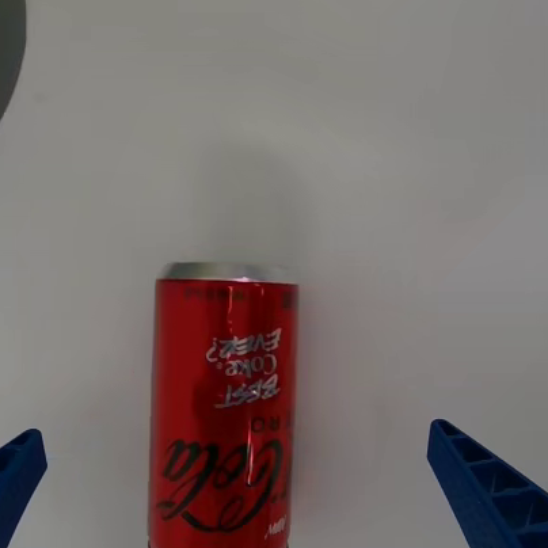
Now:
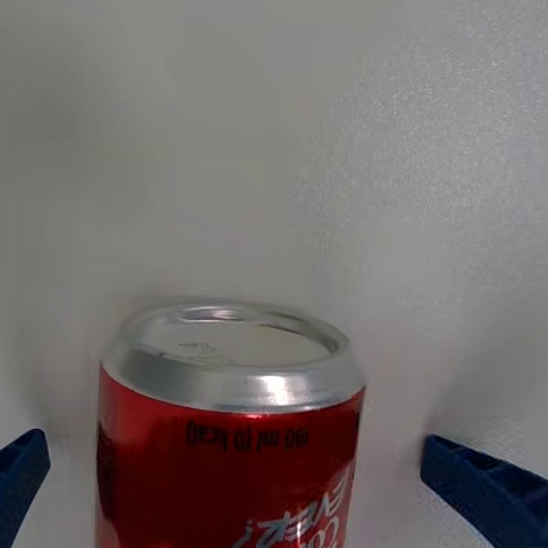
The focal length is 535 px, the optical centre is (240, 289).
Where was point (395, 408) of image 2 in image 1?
[344, 333]
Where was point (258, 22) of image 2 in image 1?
[247, 115]
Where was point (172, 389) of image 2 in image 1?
[178, 272]
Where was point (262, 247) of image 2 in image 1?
[256, 236]
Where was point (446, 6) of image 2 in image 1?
[346, 92]
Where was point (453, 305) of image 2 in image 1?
[373, 261]
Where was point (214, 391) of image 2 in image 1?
[197, 271]
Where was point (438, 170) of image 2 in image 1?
[353, 180]
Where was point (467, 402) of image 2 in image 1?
[391, 325]
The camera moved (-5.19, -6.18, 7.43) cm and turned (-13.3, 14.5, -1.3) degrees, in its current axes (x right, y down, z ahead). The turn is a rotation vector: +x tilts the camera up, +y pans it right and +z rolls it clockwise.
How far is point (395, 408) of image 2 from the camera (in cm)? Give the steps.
Match in image 1: (344, 333)
Lens distortion: small
Corrected for the turn = (344, 333) rotated by (13.3, -14.5, 1.3) degrees = (207, 209)
Disparity in y = 209 − 408 = -199 px
Pixels from centre = 209 − 289 = -80 px
Depth = (focal length × move down − pixels from centre × move ahead) ÷ disparity = (535 × (-6.18) − (-80) × 7.43) ÷ (-199) = (-3306.3 − (-594.4)) ÷ (-199) = -2711.9 ÷ (-199) = 13.6 cm
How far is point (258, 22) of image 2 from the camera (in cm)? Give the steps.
Match in image 1: (247, 115)
Lens distortion: small
Corrected for the turn = (247, 115) rotated by (13.3, -14.5, 1.3) degrees = (107, -47)
Disparity in x = 107 − 258 = -151 px
Pixels from centre = 107 − 240 = -133 px
Depth = (focal length × move right − pixels from centre × move ahead) ÷ disparity = (535 × (-5.19) − (-133) × 7.43) ÷ (-151) = (-2776.65 − (-988.19)) ÷ (-151) = -1788.46 ÷ (-151) = 11.8 cm
